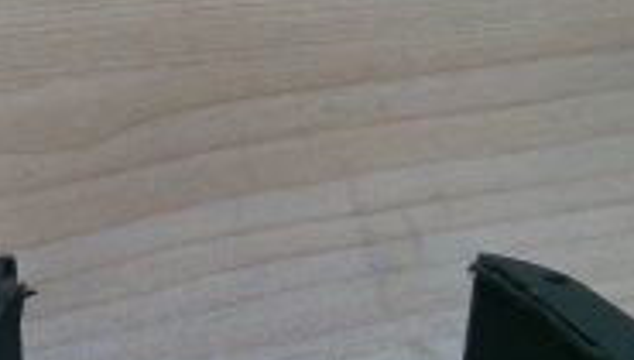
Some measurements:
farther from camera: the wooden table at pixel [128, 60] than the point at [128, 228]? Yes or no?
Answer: yes
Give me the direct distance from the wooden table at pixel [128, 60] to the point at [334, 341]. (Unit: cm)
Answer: Roughly 7.5 cm in a straight line.
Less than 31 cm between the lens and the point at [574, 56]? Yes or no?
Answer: yes
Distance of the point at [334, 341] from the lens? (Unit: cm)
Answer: About 13.1 cm.
